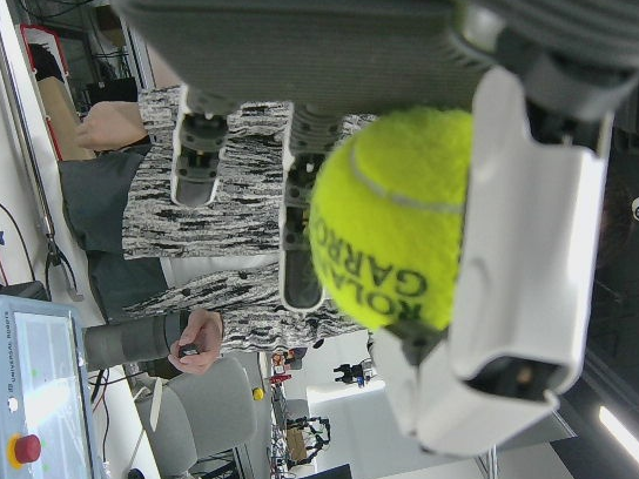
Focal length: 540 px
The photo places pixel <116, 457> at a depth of 105 cm.
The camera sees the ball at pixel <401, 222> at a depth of 10 cm.
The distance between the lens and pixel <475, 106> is 8 cm.
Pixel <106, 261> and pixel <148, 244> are 16 cm apart.
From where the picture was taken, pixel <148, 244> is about 99 cm away.
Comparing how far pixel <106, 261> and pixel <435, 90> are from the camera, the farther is pixel <106, 261>.
